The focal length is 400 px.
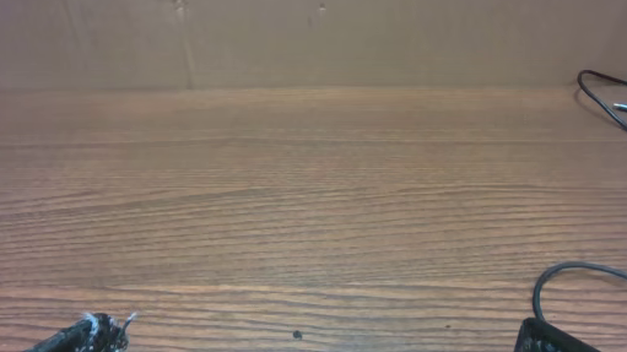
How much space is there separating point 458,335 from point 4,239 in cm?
37.4

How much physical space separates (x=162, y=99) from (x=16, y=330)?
37.3 centimetres

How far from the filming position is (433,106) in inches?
21.40

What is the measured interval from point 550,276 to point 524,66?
397 mm

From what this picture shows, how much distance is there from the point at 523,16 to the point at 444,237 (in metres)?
0.388

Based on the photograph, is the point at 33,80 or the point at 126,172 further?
the point at 33,80

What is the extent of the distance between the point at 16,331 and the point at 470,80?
600 mm

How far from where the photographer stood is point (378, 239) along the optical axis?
0.331 metres

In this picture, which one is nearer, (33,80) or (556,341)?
(556,341)

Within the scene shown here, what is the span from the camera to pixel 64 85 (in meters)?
0.606

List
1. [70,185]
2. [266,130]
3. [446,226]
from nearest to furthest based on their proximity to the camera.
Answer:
[446,226]
[70,185]
[266,130]

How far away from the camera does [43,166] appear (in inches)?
17.20

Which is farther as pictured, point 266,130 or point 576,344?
point 266,130

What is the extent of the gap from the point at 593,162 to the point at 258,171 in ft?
1.184

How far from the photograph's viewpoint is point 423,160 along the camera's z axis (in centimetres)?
43.1

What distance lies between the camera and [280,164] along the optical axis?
0.427 metres

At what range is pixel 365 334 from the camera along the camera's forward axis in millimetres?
258

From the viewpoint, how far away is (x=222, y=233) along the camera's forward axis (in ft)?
1.120

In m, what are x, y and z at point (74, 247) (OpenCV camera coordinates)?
(-0.199, 0.059, 0.331)

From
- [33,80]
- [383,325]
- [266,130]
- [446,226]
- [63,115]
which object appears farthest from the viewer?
[33,80]

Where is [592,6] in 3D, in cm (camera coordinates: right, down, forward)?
(38.0, -23.1, 53.7)

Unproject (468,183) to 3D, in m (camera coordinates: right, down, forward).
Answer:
(0.155, 0.008, 0.396)

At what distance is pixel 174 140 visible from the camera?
478mm
